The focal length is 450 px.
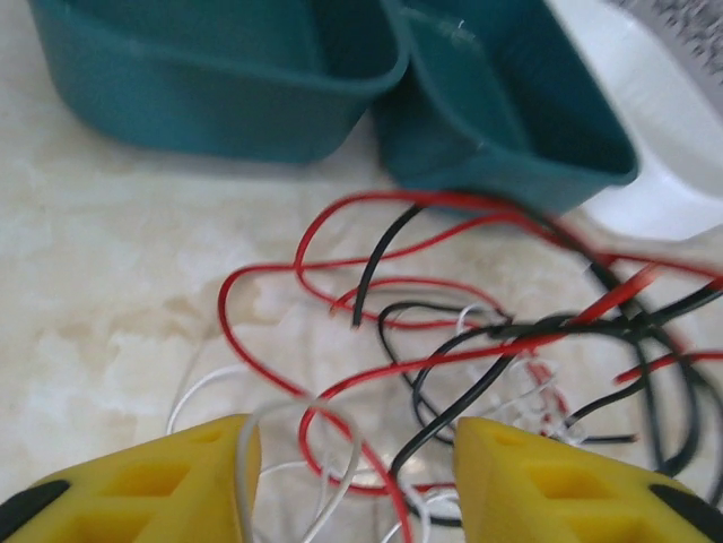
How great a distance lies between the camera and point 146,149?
0.206 meters

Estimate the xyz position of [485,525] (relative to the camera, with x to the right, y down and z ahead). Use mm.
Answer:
(22, 43, 75)

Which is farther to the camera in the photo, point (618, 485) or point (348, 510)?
point (348, 510)

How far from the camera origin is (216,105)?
177 millimetres

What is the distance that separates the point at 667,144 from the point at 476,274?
0.968ft

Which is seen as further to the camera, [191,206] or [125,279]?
[191,206]

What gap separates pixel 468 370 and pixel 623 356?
0.411 ft

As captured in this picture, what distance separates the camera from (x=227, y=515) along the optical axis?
0.074 m

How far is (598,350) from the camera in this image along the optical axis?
270mm

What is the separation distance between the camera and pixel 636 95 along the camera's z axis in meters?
0.437

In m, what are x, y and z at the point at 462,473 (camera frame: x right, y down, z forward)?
(0.022, 0.039, 0.088)

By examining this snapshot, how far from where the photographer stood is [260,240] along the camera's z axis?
0.684ft

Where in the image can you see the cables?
(473, 339)

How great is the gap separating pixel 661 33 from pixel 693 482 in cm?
64.2

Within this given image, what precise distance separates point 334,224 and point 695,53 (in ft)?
2.137

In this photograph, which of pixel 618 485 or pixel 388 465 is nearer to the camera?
pixel 618 485

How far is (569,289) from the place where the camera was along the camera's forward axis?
28.8 centimetres

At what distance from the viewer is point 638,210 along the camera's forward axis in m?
0.308
